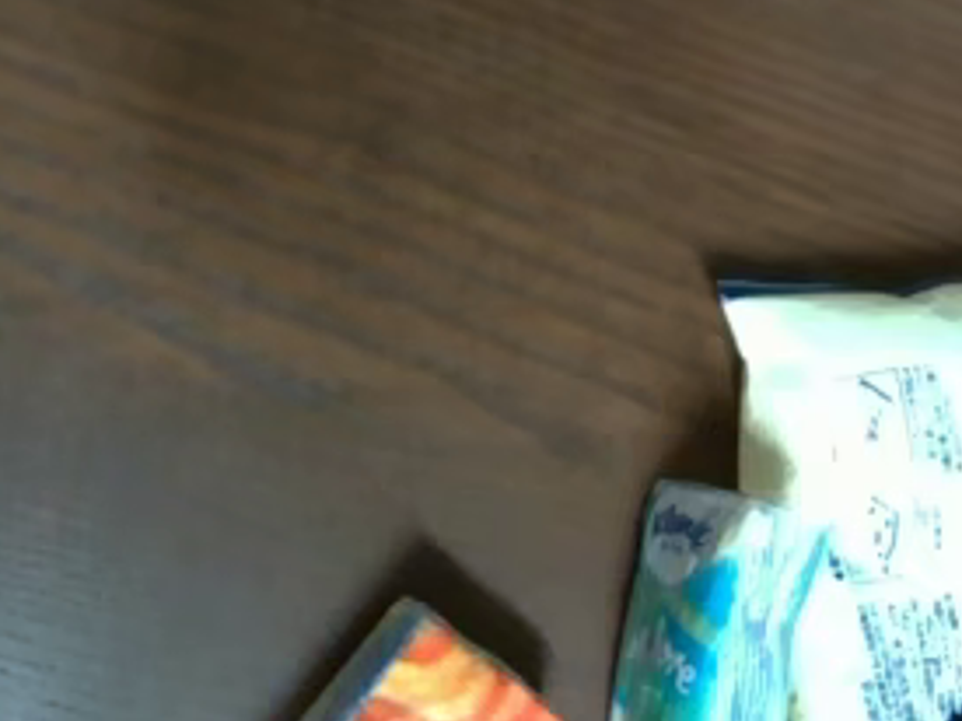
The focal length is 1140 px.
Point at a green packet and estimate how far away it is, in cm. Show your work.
Pixel: (725, 547)
Edge pixels: (624, 632), (789, 664)
Apparent size = √((789 − 624)² + (664 − 632)²) = 168 px
Real size ≈ 4.3 cm
Depth = focal length × real size ÷ apparent size = 1140 × 4.3 ÷ 168 = 29.2 cm
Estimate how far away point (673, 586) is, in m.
0.286
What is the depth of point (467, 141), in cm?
31.1
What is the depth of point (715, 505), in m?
0.283
